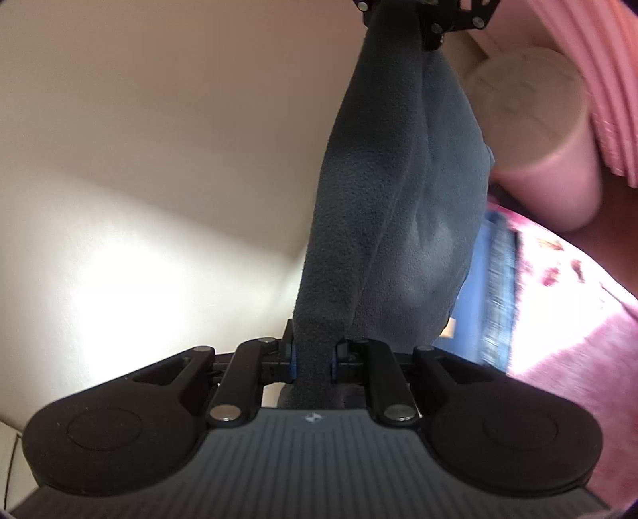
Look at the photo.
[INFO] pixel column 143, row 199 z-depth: 64 cm
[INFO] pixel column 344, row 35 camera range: 60 cm
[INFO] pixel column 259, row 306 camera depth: 84 cm
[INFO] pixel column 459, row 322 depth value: 37 cm
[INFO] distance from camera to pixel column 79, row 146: 51 cm
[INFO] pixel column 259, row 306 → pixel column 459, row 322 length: 59 cm
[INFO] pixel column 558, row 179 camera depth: 55 cm
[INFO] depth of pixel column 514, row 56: 57 cm
